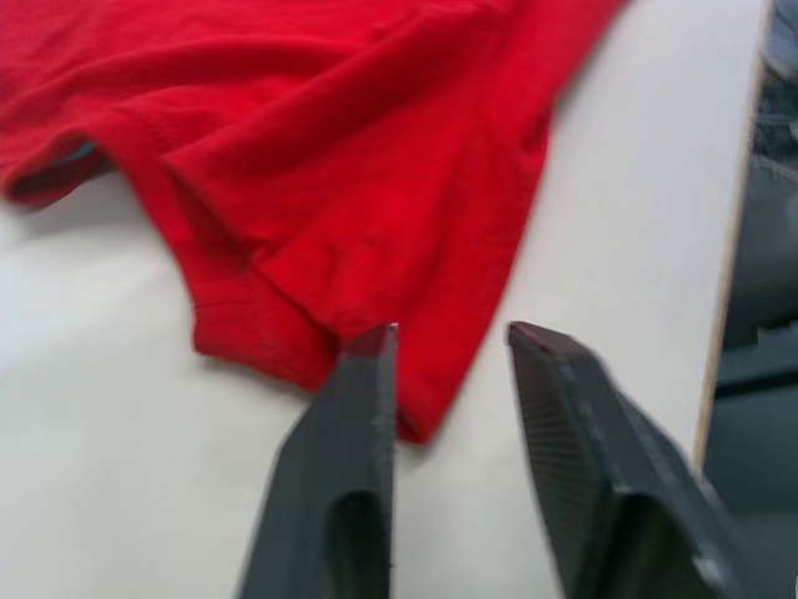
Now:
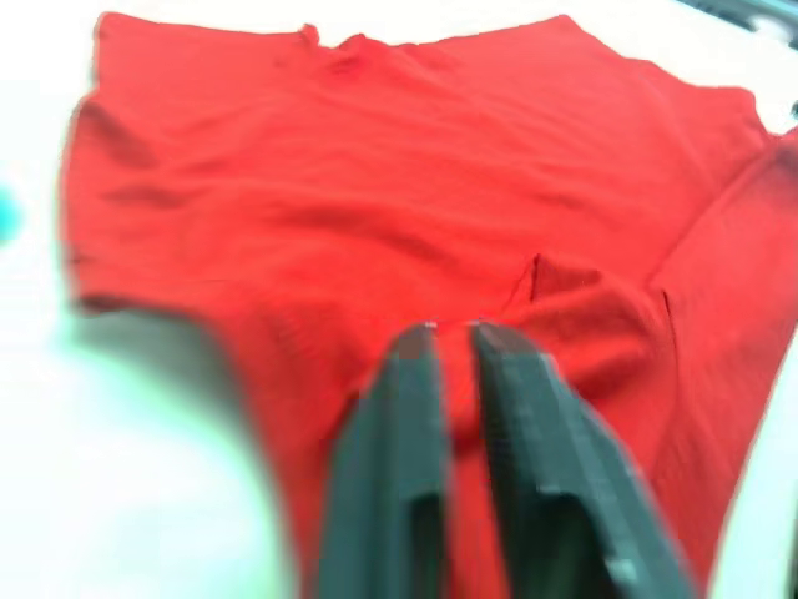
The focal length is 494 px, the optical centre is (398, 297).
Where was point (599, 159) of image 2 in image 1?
out of view
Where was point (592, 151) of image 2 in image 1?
out of view
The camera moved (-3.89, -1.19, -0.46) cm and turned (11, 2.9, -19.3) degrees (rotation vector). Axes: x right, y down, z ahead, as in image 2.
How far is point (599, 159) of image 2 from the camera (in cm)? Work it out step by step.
In image 1: out of view, so can't triangulate
Depth ~ 26.1 cm
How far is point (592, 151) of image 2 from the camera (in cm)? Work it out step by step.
In image 1: out of view, so can't triangulate
Depth ~ 26.5 cm
